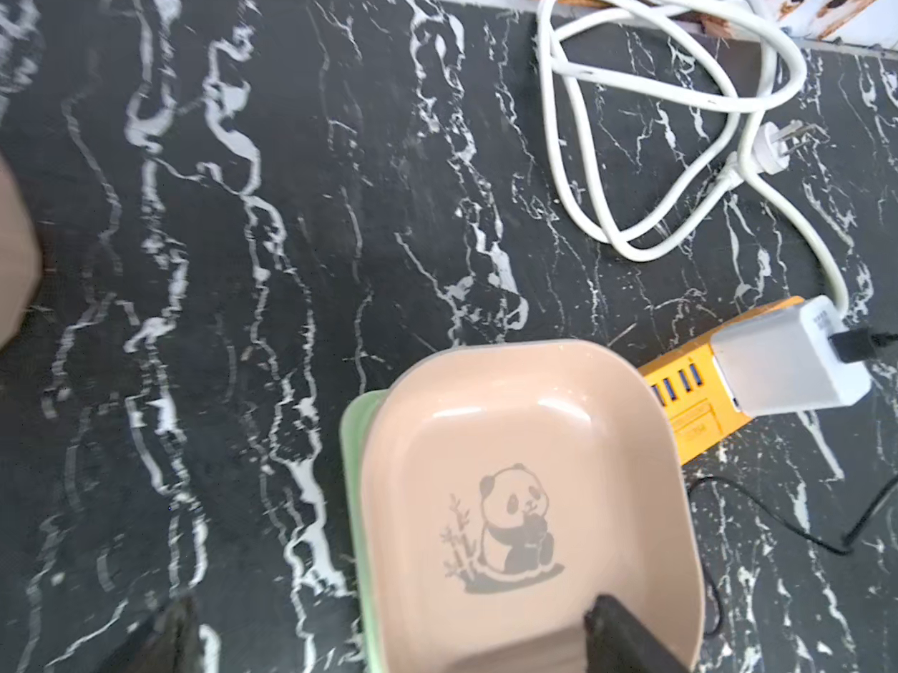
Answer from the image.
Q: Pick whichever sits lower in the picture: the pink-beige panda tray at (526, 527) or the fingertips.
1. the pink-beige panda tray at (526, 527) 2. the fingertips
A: 2
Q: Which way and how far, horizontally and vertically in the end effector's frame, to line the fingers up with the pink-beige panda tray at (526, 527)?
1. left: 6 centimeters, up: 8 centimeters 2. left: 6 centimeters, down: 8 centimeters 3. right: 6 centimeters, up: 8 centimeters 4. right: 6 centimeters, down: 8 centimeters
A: 4
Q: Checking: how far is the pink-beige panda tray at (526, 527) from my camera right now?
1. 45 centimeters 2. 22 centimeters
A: 2
